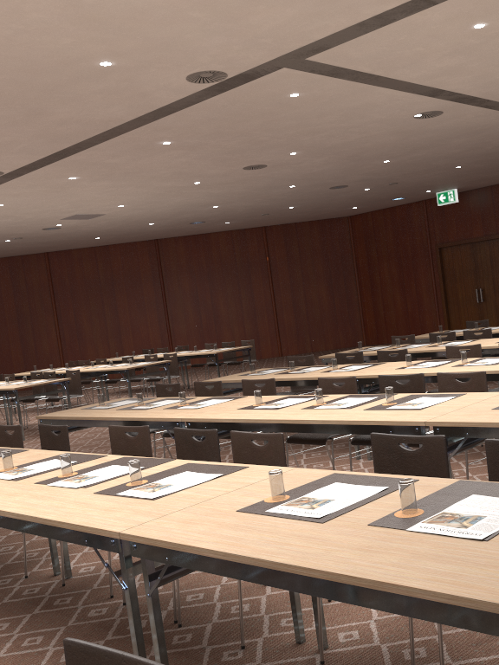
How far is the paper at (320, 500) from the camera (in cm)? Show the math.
Endpoints: (266, 510), (388, 487)
Real span ≈ 47.3 cm
Apparent span = √((388 − 266)² + (510 − 487)²) = 124 px
Focal length ≈ 770 px
Distance = focal length × real span ÷ apparent span = 770 × 47.3 ÷ 124 = 293.7 cm
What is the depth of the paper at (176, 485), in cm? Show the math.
Endpoints: (117, 495), (222, 473)
Real span ≈ 49.2 cm
Apparent span = √((222 − 117)² + (495 − 473)²) = 107 px
Distance = focal length × real span ÷ apparent span = 770 × 49.2 ÷ 107 = 354.1 cm
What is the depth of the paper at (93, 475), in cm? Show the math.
Endpoints: (56, 486), (127, 466)
Real span ≈ 38.1 cm
Apparent span = √((127 − 56)² + (486 − 466)²) = 74 px
Distance = focal length × real span ÷ apparent span = 770 × 38.1 ÷ 74 = 396.4 cm
